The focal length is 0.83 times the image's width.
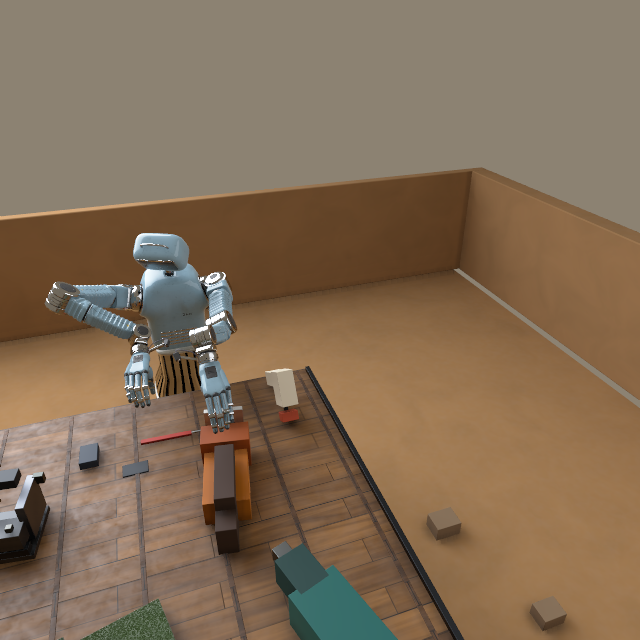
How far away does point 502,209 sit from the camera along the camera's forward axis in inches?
164.82

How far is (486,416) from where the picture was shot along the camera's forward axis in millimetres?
3141

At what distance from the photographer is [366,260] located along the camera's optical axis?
456.4 centimetres

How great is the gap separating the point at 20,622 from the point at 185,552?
0.428 m

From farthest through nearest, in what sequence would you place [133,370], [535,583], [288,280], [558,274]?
[288,280] → [558,274] → [535,583] → [133,370]

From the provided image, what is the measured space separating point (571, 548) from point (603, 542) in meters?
0.158

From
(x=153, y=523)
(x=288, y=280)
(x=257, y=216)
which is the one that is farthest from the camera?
(x=288, y=280)

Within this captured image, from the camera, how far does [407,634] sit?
4.375 feet

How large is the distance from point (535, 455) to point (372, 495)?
1520mm

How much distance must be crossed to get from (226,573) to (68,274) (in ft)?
9.729

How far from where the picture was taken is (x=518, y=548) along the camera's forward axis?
2.370 m

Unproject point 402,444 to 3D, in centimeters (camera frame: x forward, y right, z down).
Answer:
(294.3, 45.4, 68.5)

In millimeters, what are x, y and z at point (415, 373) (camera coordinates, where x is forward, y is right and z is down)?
(3517, 628, 352)

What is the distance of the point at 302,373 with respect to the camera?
2.297 meters

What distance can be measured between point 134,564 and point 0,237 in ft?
9.413

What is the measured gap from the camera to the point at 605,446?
291.9 cm

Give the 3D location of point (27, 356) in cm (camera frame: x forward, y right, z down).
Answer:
(372.1, -203.4, 25.4)

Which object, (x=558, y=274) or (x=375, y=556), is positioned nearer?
(x=375, y=556)

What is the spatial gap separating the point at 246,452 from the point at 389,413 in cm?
155.7

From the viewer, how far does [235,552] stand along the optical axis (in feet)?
5.041

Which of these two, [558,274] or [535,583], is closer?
[535,583]

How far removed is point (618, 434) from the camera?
3.001 metres

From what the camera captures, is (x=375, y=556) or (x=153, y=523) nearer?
(x=375, y=556)
